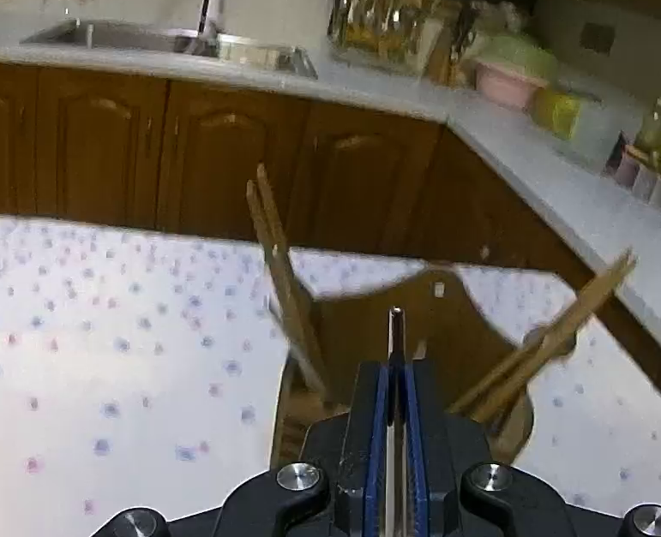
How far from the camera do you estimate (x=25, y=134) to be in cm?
116.7

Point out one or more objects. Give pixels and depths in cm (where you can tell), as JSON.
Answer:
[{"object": "bench", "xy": [73, 408], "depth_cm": 37.3}, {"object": "wooden utensil holder", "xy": [416, 313]}]

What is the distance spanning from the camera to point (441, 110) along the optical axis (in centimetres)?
131.2

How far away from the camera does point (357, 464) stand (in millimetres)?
82

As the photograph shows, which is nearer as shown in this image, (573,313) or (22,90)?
(573,313)

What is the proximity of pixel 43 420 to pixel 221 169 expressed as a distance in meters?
1.028

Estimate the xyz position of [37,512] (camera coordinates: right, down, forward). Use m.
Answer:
(-0.200, 0.164, 0.289)

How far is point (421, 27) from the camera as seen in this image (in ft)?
4.982

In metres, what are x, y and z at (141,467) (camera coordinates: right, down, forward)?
(-0.139, 0.143, 0.348)

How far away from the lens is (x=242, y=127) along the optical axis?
1261mm

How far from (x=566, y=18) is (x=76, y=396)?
1905 millimetres

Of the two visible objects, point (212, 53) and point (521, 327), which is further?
point (212, 53)

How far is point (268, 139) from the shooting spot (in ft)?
4.226

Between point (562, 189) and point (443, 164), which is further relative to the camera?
point (443, 164)

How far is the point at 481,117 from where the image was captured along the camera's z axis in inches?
53.02

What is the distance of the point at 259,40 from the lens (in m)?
1.613

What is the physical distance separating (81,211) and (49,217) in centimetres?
10.2

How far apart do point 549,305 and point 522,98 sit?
1117mm
